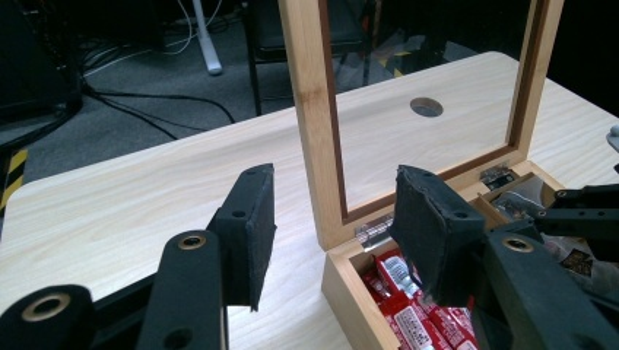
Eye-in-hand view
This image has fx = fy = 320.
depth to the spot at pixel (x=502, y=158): 30 cm.
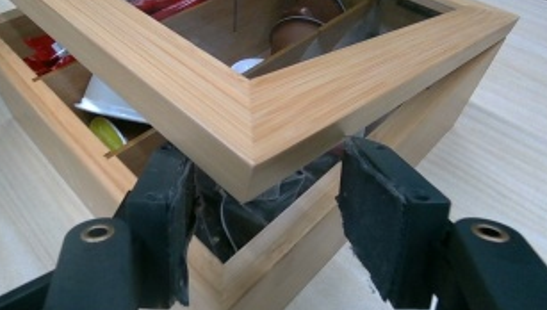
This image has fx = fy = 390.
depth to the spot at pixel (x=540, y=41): 38 cm.
